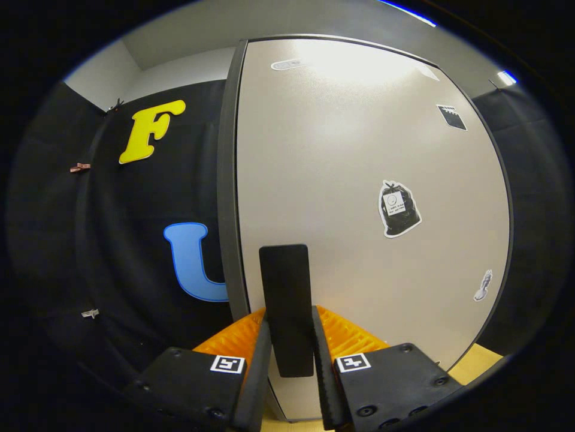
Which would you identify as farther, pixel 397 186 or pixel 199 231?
pixel 199 231

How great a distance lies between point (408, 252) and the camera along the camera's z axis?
0.164 meters

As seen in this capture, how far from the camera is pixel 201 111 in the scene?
0.578 m

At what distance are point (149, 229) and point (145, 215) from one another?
0.056 m

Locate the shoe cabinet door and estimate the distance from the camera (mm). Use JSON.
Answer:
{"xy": [371, 198], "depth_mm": 165}

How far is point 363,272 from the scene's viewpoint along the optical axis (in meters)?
0.161

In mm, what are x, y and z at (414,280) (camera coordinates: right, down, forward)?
(132, 75, 163)

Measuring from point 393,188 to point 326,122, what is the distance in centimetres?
9.7

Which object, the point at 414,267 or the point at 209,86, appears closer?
the point at 414,267

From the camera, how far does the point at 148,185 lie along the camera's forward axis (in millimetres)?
530

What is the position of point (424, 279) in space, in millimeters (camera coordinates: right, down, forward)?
(147, 77, 163)

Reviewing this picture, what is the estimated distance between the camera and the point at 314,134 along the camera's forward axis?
6.59 inches

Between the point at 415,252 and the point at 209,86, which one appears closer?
the point at 415,252

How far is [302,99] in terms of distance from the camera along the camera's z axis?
0.169m

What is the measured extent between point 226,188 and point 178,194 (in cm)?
49.4

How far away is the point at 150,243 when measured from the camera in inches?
20.25

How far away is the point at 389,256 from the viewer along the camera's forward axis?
16.3 centimetres

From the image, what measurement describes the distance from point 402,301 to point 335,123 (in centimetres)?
21.8
